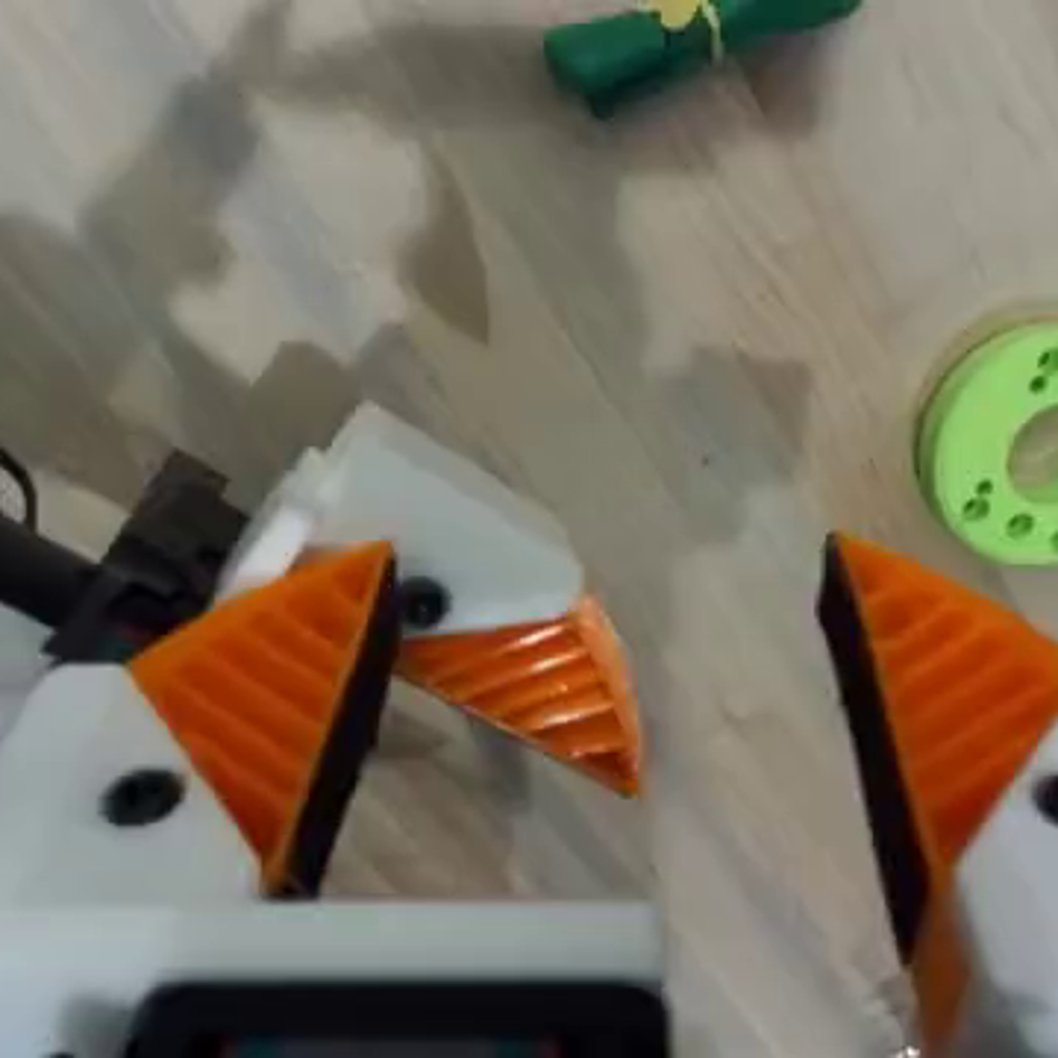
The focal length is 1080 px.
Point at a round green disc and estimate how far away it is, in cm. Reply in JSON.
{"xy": [1047, 421], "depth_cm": 39.5}
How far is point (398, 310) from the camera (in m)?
0.36
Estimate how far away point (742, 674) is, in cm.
42.3
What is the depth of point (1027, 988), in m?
0.09
